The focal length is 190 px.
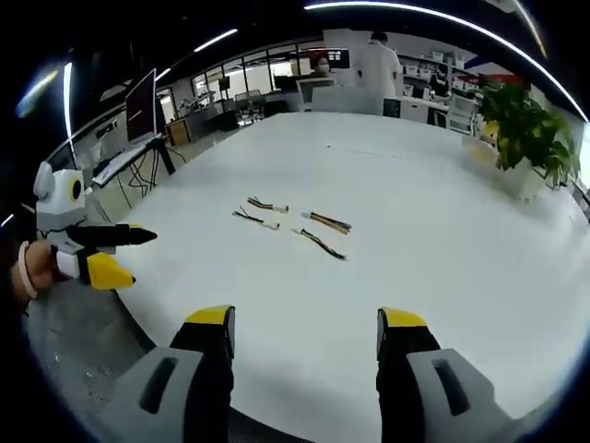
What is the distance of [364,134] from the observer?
0.620 meters

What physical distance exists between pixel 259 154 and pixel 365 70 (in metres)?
2.621

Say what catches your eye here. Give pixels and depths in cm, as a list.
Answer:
- smooth white counter (442, 231): 25.4 cm

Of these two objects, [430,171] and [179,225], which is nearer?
[179,225]

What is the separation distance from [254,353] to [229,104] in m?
5.653

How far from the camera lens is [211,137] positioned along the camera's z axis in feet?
12.740

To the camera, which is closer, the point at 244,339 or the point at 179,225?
the point at 244,339

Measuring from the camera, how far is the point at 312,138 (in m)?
0.609

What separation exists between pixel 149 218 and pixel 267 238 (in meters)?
0.342

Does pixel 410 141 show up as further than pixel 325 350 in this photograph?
Yes

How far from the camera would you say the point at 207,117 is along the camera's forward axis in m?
3.998

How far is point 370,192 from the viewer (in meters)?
0.347

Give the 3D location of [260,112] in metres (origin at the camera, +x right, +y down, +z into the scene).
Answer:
(-1.053, -2.891, 4.286)

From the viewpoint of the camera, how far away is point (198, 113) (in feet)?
12.181

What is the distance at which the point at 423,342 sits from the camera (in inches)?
2.50

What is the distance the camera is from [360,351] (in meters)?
0.157

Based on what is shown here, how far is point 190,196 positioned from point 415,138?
0.754 metres

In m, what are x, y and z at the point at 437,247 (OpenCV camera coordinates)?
(0.198, 0.032, 0.234)
